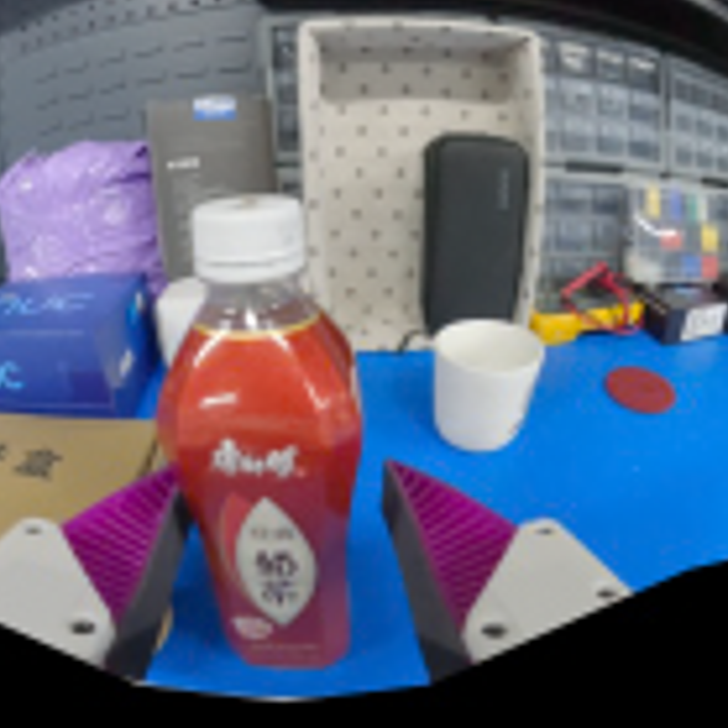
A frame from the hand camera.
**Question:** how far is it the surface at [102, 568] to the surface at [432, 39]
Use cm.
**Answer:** 50.2

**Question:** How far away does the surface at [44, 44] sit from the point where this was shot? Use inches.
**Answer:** 19.6

